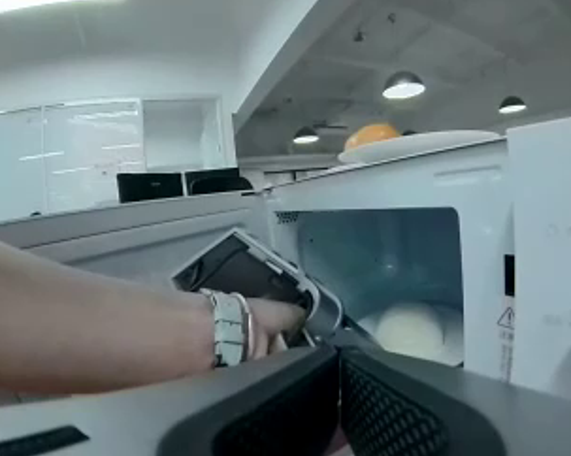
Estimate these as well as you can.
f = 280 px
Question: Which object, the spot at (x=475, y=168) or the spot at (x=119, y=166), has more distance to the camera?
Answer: the spot at (x=119, y=166)

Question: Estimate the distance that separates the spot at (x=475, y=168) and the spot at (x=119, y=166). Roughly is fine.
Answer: 3.7 m

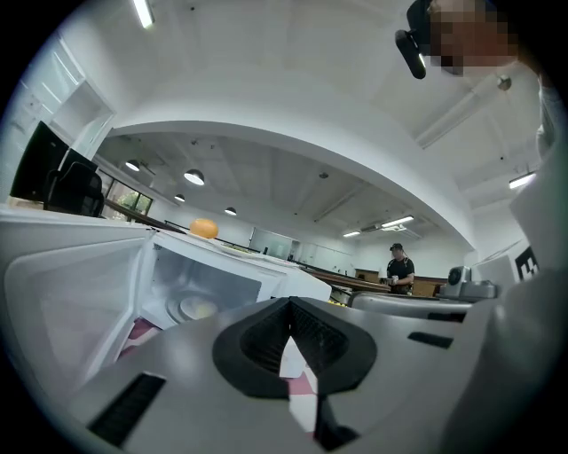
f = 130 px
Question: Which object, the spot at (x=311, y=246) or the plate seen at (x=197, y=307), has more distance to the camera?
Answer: the spot at (x=311, y=246)

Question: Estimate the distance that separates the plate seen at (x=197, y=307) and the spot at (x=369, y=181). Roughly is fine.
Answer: 1.8 m

